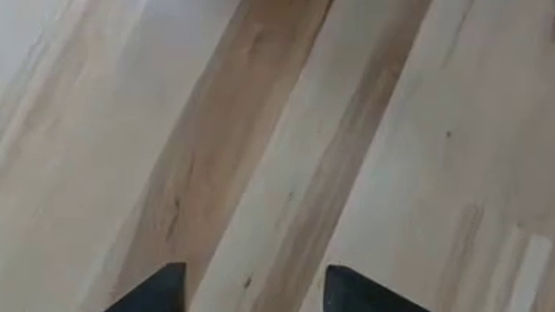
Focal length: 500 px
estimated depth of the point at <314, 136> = 0.253 m
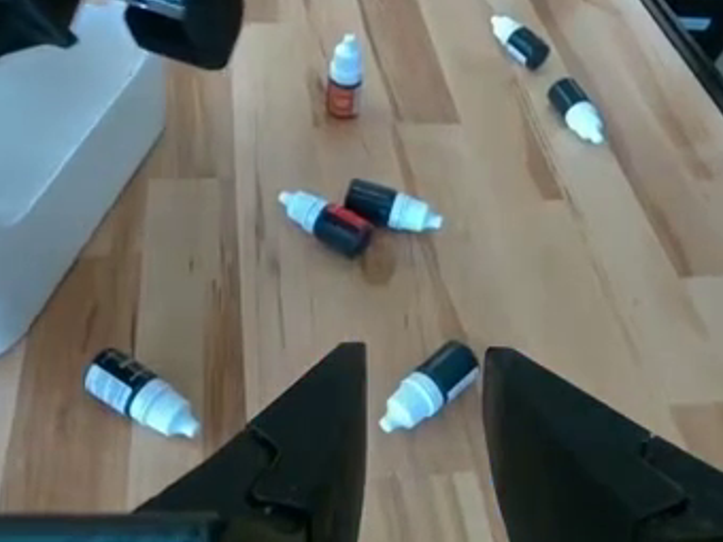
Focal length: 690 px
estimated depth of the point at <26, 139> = 0.365 m
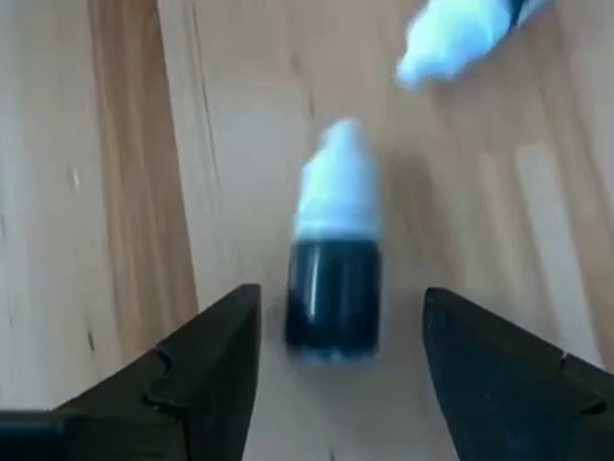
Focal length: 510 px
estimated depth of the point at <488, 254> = 0.127 m
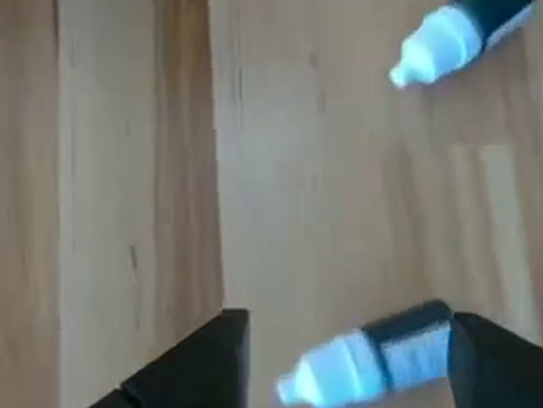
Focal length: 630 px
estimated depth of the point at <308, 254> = 0.186 m
